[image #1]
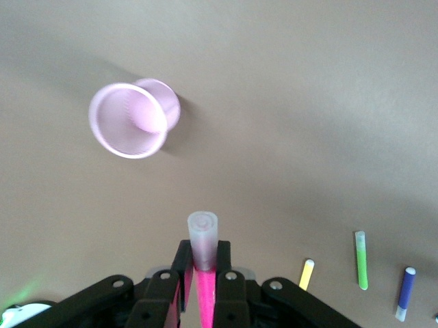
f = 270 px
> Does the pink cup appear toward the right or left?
left
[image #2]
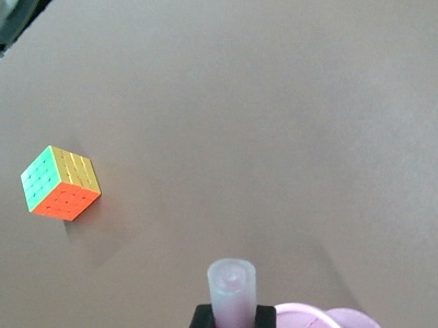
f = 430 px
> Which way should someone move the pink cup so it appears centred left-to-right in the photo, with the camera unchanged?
left
